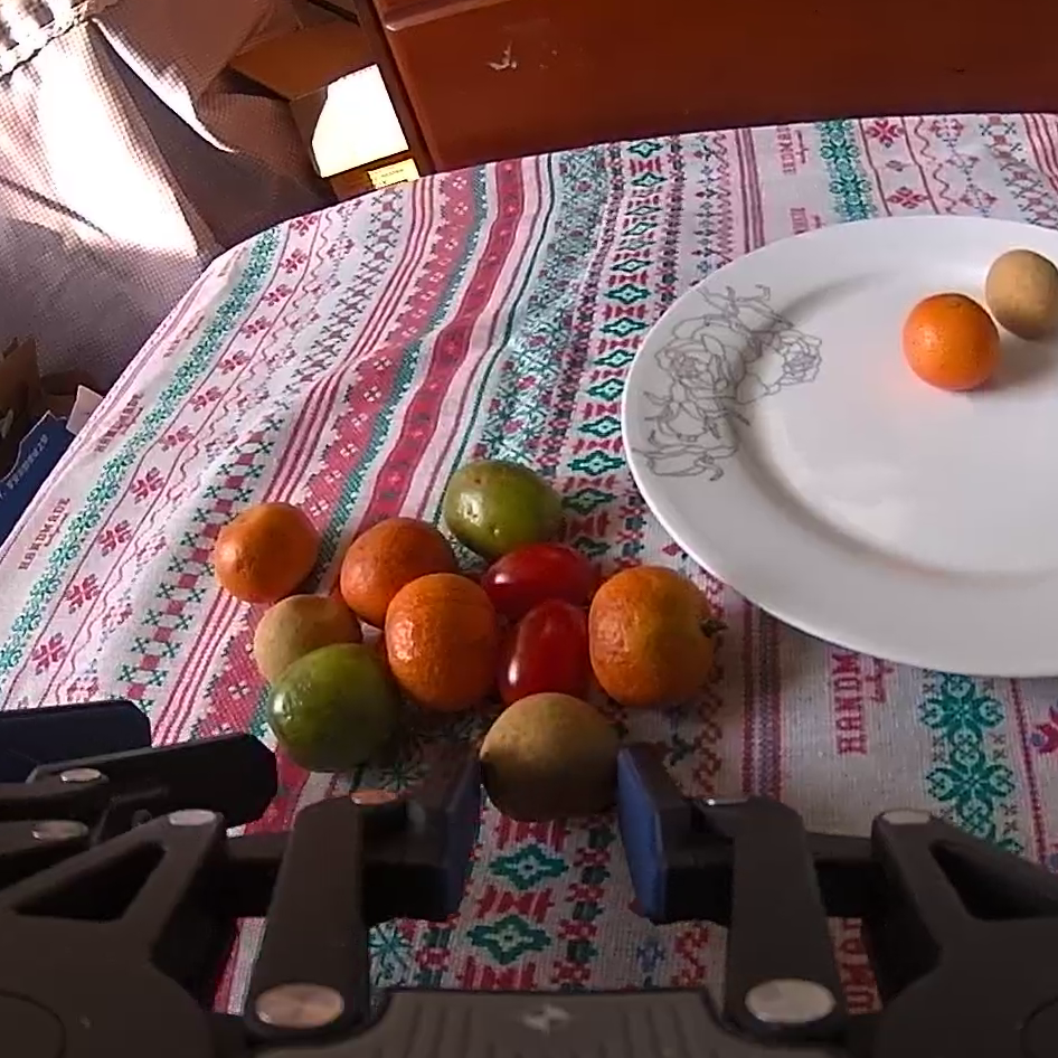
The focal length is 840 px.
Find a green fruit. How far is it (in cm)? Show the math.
Pixel: (333, 704)
Opposite edges: (306, 655), (360, 763)
Apparent span = sqrt((360 - 306)**2 + (763 - 655)**2) = 121 px
Actual span ~ 2.9 cm
Distance from the camera = focal length * actual span / apparent span = 840 * 2.9 / 121 = 20.1 cm
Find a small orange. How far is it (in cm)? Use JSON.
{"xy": [948, 336], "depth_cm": 21.1}
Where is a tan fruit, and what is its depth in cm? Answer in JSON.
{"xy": [303, 623], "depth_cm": 20.9}
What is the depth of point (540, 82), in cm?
38.0
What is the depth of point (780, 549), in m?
0.194
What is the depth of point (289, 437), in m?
0.304
